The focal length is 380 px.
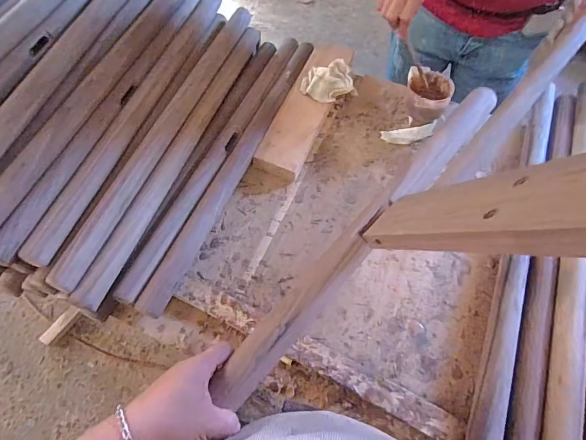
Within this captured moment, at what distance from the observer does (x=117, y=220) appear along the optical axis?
57.5 centimetres

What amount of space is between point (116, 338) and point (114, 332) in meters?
0.019

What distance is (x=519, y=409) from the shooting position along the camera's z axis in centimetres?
52.4

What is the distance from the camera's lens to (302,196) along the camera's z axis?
2.387ft

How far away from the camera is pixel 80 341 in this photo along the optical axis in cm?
126.1

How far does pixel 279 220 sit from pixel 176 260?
0.202 metres

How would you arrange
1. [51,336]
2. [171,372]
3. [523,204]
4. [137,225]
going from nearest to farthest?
[523,204]
[171,372]
[137,225]
[51,336]

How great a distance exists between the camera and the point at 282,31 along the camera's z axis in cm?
207.1

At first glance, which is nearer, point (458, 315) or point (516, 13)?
point (458, 315)

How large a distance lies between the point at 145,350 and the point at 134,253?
822 mm

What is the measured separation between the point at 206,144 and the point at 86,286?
12.93 inches

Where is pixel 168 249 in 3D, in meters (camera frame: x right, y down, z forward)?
(-0.201, 0.047, 0.598)

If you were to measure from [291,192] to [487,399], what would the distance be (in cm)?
44.3

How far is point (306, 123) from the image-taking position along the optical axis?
76.5 cm

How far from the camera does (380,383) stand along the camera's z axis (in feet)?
1.819

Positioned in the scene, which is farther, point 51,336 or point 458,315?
point 51,336

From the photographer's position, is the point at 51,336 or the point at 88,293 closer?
the point at 88,293

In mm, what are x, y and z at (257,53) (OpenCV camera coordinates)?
(-83, -381, 869)

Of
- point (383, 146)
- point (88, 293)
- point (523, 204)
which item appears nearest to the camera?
point (523, 204)

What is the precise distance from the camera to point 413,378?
577mm

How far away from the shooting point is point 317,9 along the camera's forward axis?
221.5cm

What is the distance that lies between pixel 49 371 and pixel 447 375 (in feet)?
3.962

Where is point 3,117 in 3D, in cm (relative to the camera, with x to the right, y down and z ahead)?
(-42.7, -15.1, 53.3)
